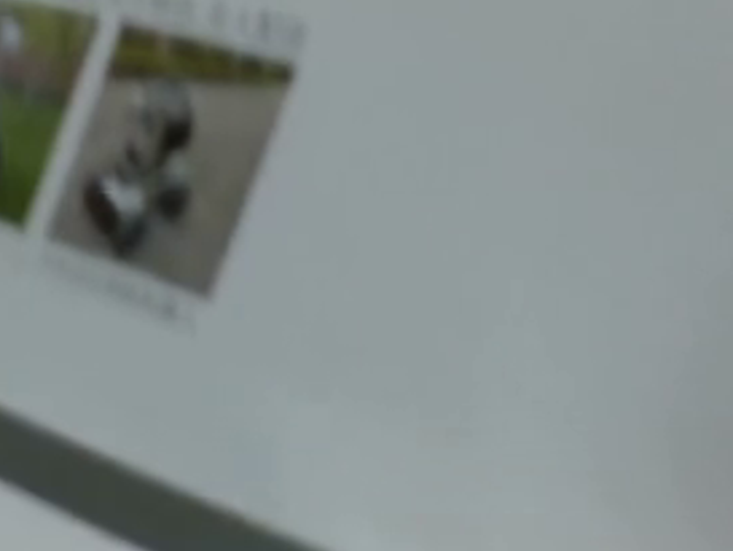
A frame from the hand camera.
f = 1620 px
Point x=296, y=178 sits 7.2 inches from the camera.
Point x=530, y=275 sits 6.5 inches from the camera.
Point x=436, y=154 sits 6.9 inches from the camera.
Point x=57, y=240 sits 7.9 inches from the camera.
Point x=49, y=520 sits 7.5 inches from the camera.
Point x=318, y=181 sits 7.1 inches from the camera.
